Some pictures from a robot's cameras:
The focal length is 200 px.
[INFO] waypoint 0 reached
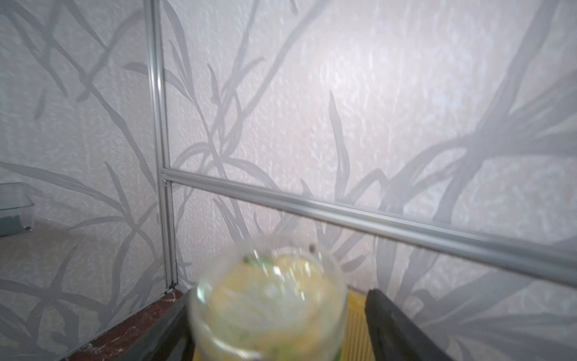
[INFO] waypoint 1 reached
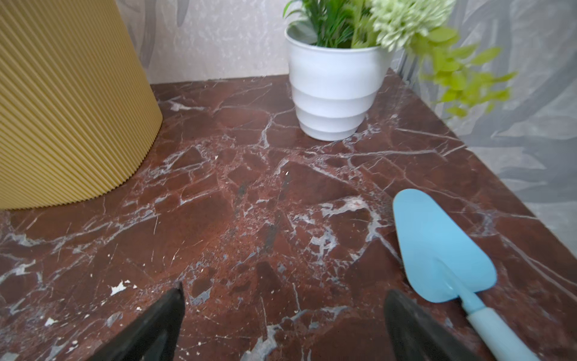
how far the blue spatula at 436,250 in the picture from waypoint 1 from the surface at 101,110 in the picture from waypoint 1 353 mm.
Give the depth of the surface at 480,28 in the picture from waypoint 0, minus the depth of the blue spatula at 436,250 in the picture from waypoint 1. 87 mm.
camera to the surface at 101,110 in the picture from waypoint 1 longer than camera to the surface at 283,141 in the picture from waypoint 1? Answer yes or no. No.
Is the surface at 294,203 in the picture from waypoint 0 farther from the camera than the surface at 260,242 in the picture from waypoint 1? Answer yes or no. Yes.
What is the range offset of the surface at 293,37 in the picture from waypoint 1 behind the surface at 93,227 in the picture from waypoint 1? 37 mm.
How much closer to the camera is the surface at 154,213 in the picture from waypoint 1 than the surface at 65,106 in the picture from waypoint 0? 269 mm.
